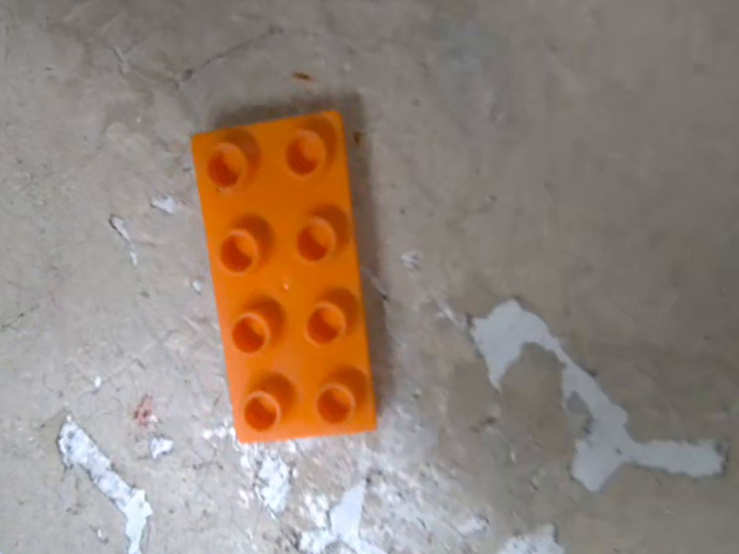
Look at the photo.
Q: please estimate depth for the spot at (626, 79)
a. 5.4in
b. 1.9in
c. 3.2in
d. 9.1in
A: a.
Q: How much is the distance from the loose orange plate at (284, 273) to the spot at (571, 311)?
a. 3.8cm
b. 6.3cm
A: b.
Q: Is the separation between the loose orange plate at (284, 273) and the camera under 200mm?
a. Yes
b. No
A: a.
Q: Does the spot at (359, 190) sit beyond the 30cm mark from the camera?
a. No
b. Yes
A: a.
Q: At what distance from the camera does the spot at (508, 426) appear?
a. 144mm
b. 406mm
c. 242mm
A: a.
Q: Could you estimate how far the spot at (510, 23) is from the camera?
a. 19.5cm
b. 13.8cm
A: b.
